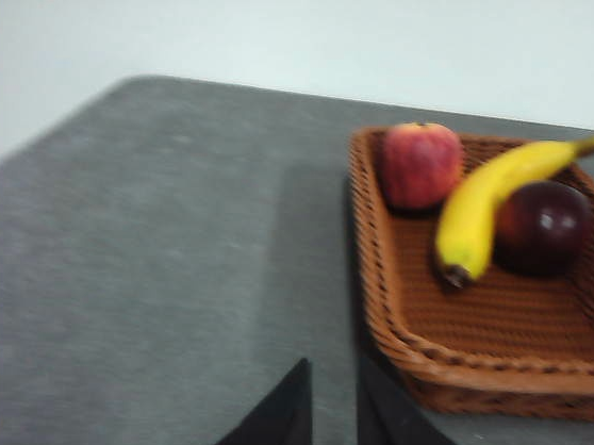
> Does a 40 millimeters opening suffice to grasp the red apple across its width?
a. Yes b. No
b. No
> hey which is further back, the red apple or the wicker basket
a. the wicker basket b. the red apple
b. the red apple
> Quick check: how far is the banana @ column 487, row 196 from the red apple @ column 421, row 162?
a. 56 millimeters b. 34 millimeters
a. 56 millimeters
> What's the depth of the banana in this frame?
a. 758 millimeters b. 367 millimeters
b. 367 millimeters
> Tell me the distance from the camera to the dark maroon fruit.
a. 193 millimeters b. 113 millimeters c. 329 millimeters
c. 329 millimeters
